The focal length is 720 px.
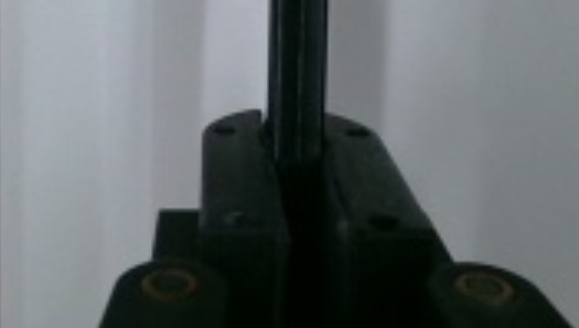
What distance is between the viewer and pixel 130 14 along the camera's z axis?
11.6 cm

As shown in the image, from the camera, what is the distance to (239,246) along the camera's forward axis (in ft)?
0.240

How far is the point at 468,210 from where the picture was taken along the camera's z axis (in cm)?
13.3

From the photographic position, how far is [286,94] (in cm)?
8.7

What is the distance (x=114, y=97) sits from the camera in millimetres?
118

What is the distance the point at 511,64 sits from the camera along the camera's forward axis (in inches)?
4.98

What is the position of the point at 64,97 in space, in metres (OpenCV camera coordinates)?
(-0.037, -0.011, 0.114)

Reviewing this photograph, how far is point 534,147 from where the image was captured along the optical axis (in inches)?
5.12

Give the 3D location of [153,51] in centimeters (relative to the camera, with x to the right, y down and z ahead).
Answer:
(-2.3, -1.9, 11.8)

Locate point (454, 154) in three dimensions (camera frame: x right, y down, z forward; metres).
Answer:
(0.028, -0.002, 0.129)

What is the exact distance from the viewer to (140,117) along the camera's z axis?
0.120 metres

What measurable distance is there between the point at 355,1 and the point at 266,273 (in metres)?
0.062

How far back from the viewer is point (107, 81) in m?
0.117

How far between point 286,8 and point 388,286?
3.4 centimetres
